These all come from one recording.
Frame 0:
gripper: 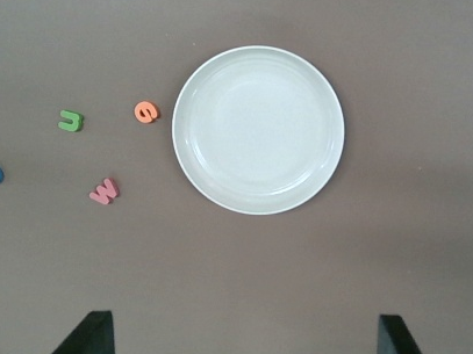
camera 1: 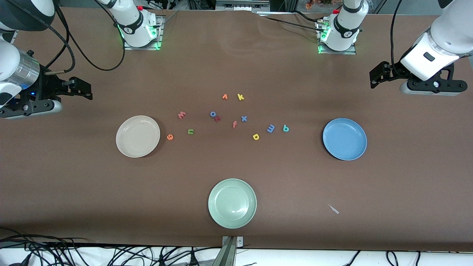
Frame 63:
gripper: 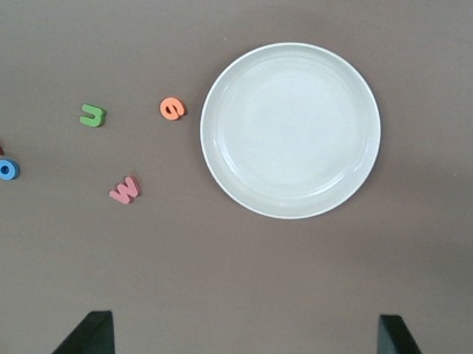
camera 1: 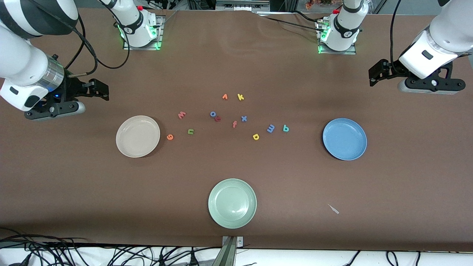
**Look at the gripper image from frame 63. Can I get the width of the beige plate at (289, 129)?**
7.9 in.

